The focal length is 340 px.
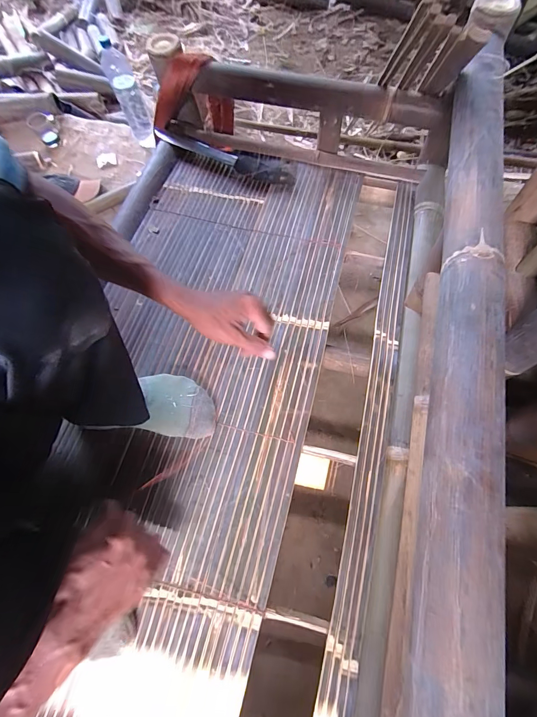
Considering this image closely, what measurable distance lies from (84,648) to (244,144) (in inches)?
37.42

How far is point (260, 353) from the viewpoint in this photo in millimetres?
449

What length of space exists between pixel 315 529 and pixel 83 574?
57.0 centimetres

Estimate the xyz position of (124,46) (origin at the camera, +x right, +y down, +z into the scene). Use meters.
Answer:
(-0.747, -1.668, 1.929)

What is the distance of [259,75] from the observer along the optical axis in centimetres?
73.8

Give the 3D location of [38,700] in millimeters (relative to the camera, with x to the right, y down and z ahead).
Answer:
(-207, 315, 324)

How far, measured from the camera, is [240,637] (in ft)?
1.453

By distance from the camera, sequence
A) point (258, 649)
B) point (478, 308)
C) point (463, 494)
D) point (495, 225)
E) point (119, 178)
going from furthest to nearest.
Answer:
point (119, 178) → point (258, 649) → point (495, 225) → point (478, 308) → point (463, 494)

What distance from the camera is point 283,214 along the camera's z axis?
74.7 cm

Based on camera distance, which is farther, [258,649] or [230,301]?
[258,649]

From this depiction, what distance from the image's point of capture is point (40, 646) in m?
0.331

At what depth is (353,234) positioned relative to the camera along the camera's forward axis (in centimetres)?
116.8

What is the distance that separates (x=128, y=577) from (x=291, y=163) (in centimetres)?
85.7

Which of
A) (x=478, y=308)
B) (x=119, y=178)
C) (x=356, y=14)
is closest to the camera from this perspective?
(x=478, y=308)

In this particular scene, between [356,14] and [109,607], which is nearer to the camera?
[109,607]

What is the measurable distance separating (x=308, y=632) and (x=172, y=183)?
3.455 ft

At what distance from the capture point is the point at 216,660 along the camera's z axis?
1.433 feet

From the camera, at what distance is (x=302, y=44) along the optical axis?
77.30 inches

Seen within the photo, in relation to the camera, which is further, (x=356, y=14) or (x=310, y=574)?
(x=356, y=14)

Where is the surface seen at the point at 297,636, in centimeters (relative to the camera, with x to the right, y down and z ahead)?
(7.1, 61.1, 71.7)

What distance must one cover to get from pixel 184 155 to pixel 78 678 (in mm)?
967

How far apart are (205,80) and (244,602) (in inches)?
39.74

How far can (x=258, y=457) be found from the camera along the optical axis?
1.752ft
